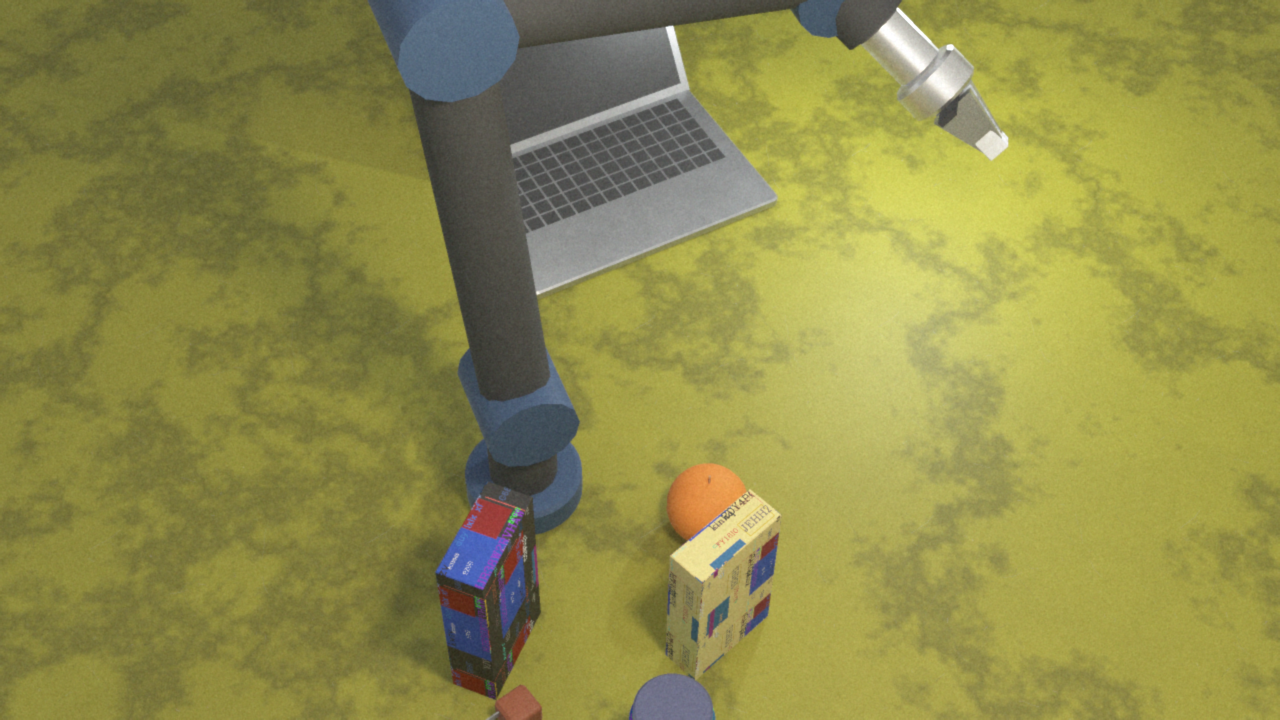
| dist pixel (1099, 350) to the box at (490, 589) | 2.4 ft |
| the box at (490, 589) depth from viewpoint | 4.4 ft |
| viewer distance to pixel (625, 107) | 6.3 ft |
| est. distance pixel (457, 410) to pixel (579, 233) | 0.9 ft |
